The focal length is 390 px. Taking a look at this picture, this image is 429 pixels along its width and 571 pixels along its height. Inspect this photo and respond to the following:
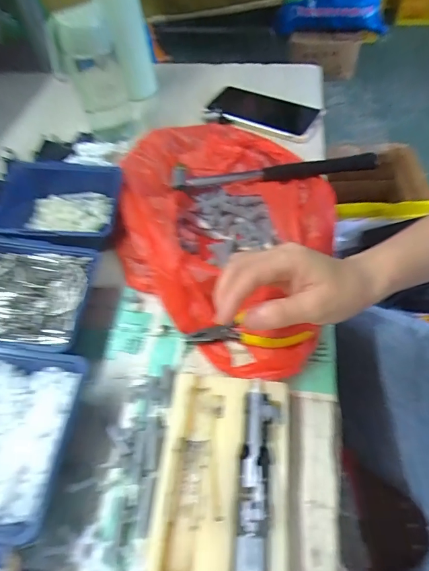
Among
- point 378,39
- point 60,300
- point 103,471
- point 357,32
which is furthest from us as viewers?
point 378,39

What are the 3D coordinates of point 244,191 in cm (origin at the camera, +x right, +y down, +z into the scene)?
(3.5, -11.1, 44.4)

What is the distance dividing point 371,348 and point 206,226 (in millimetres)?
236

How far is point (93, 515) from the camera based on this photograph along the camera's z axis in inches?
11.50

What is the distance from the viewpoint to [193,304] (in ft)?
1.191

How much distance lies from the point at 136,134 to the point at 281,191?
26.7 cm

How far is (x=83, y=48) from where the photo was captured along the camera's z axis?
17.57 inches

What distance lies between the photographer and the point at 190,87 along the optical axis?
635 millimetres

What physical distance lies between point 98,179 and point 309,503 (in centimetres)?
38.2

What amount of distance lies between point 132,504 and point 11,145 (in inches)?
26.08

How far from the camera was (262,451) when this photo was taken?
288 millimetres

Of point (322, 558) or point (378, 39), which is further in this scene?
point (378, 39)

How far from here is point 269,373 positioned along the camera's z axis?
317 mm

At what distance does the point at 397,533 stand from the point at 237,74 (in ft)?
2.191

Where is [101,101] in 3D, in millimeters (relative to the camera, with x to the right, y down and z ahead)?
(-151, -247, 497)

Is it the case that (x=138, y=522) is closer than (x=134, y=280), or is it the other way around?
(x=138, y=522)

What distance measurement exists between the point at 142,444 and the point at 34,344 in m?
0.120

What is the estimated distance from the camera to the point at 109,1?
0.475 m

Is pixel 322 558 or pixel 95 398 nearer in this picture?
pixel 322 558

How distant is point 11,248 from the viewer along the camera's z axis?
1.228 feet

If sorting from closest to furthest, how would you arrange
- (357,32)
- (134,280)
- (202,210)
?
(134,280) < (202,210) < (357,32)

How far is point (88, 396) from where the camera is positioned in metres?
0.335

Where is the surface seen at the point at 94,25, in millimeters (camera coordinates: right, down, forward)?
(-144, -313, 440)
